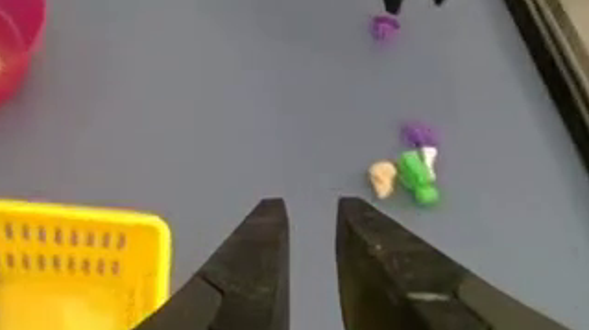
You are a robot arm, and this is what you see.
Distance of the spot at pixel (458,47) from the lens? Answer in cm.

approximately 48.7 centimeters

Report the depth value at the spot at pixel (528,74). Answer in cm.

approximately 49.9 centimeters

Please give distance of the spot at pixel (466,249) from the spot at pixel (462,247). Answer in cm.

approximately 0.3 centimeters

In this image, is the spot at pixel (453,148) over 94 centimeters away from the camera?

nope

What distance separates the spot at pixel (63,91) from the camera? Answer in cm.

approximately 34.5 centimeters

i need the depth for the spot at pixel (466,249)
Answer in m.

approximately 0.388 meters

